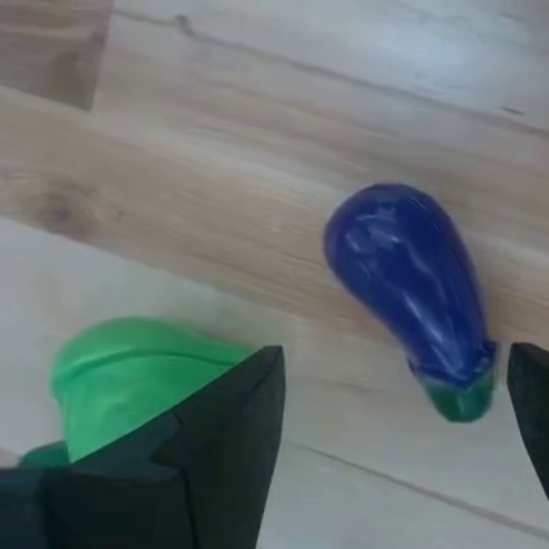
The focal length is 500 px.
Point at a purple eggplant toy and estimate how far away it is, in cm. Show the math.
Location: (398, 260)
Edges: (354, 196), (493, 379)
Size in the image = sqrt((493 - 354)**2 + (379 - 196)**2) = 230 px
True size ~ 6.3 cm
Depth = focal length * true size / size in the image = 500 * 6.3 / 230 = 13.7 cm
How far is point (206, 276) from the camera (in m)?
0.167
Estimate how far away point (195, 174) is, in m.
0.162
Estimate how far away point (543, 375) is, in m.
0.088
